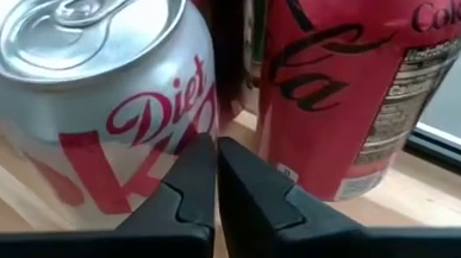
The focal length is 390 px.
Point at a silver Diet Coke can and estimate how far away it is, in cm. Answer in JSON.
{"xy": [100, 58], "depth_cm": 9.4}
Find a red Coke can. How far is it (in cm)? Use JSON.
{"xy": [374, 36], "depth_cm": 10.4}
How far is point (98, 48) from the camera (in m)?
0.096
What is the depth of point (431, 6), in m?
0.099
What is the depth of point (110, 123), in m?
0.097
